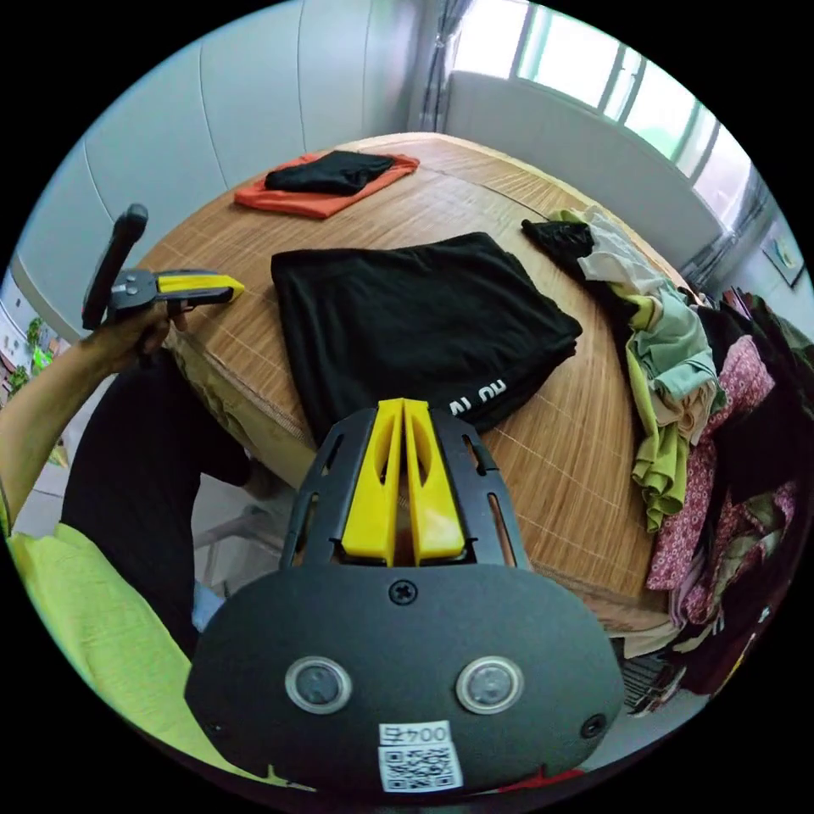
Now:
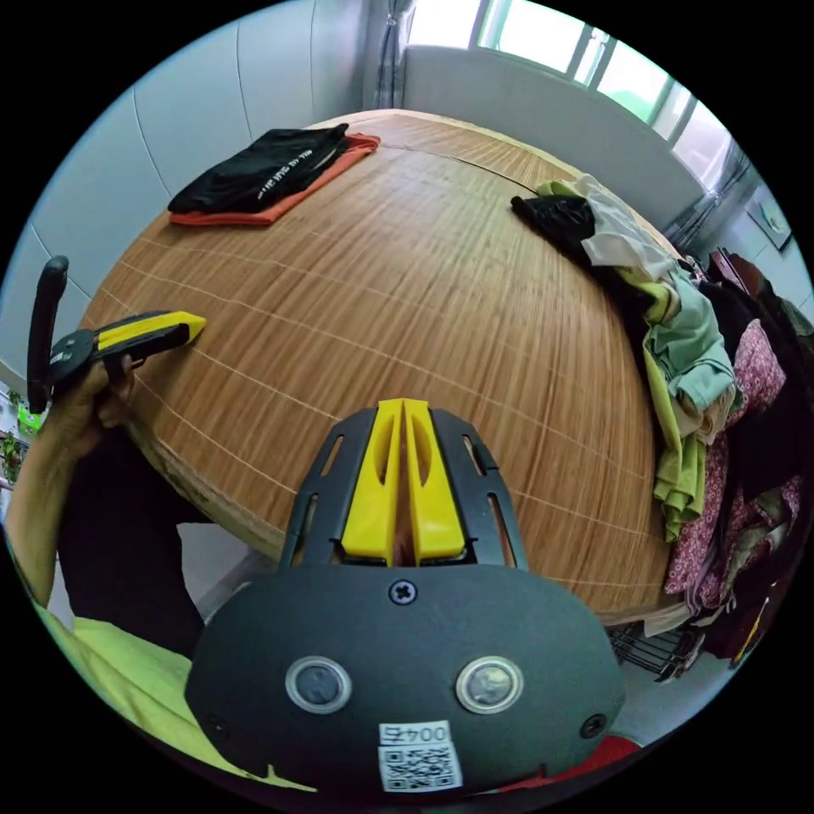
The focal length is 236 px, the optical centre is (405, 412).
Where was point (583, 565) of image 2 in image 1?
[556, 518]
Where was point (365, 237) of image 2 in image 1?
[398, 239]
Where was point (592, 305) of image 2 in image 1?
[580, 312]
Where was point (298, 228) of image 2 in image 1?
[347, 225]
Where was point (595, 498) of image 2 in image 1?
[567, 458]
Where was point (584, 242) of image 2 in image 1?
[580, 260]
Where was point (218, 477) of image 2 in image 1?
[256, 383]
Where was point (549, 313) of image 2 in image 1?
hidden
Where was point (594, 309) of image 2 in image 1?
[582, 315]
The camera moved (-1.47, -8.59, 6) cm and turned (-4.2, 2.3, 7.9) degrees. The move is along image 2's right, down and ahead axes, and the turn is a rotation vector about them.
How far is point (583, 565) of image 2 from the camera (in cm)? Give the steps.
Same point in image 1: (556, 518)
Lens distortion: too large to triangulate
Depth: about 18.1 cm
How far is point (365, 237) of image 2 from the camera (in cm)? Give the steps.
Same point in image 1: (398, 239)
Lens distortion: too large to triangulate
Depth: about 26.3 cm
